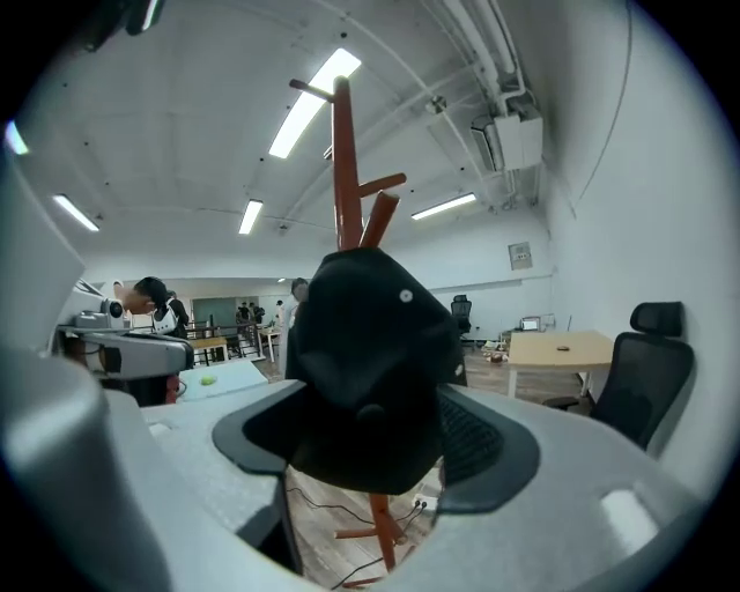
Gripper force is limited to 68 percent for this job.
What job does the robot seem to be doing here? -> It seems to be hanging a black item on a wooden rack or taking it off.
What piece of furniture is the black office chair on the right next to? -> A light wooden table
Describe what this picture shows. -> A fisheye view from a gripper shows a dark item in front of a reddish-brown wooden rack in a white-walled room with desks, office chairs and a few people in the background.
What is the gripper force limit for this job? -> The gripper force limit is 68 percent.
Tell me which of the coat stand @ [343, 175] and pixel [272, 347] sits nearer to the lens. -> the coat stand @ [343, 175]
